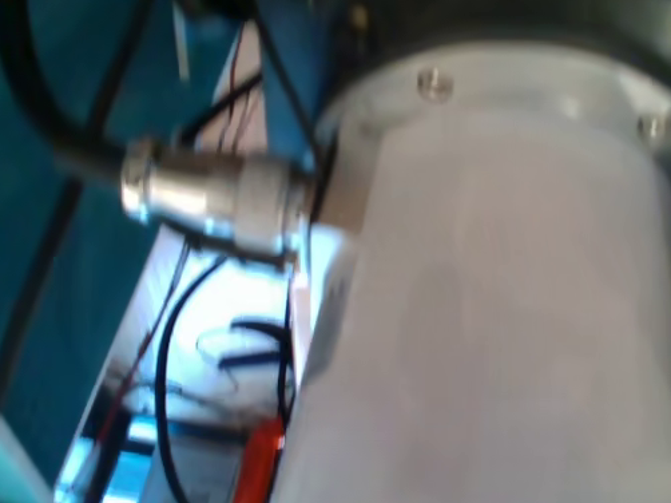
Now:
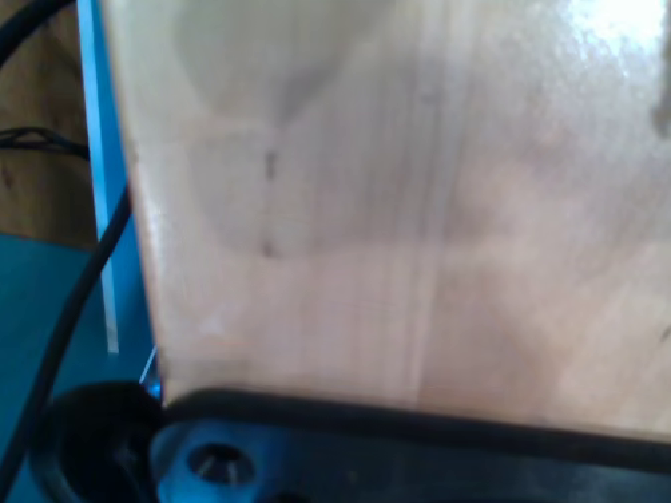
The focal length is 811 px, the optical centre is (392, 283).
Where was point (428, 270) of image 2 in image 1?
out of view
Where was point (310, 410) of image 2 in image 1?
out of view
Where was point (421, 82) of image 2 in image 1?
out of view
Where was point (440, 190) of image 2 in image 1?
out of view
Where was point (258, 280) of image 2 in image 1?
out of view
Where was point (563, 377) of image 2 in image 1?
out of view
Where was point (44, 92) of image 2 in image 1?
out of view
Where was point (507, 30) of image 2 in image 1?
out of view
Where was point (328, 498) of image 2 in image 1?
[386, 22]
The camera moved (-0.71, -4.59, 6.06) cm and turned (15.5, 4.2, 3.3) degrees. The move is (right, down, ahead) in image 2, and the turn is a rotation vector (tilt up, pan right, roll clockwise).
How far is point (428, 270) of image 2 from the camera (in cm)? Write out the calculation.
In image 1: out of view, so can't triangulate
Depth ≈ 11.9 cm
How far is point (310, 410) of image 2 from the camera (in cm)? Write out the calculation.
In image 1: out of view, so can't triangulate
Depth ≈ 13.8 cm
